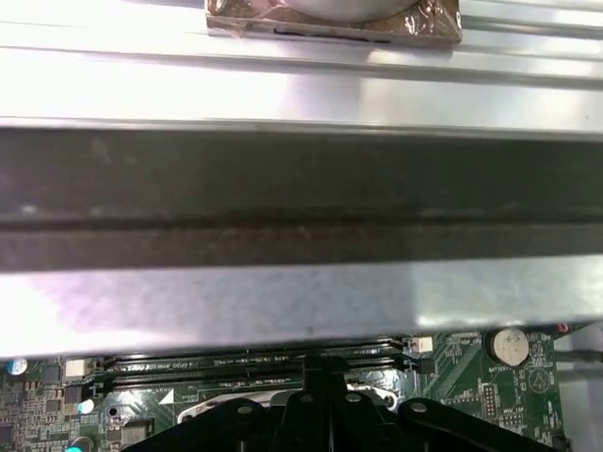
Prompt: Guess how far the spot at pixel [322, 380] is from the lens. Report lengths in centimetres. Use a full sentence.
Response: The spot at pixel [322, 380] has a depth from the camera of 12.6 cm.

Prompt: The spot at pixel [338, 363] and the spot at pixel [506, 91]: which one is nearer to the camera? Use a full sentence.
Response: Out of the spot at pixel [338, 363] and the spot at pixel [506, 91], closest to the camera is the spot at pixel [338, 363].

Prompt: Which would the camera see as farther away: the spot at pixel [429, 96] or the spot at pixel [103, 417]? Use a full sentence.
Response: Comparing how far the spot at pixel [429, 96] and the spot at pixel [103, 417] are from the camera, the farther is the spot at pixel [429, 96].

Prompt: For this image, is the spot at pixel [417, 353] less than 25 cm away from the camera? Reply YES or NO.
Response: YES.

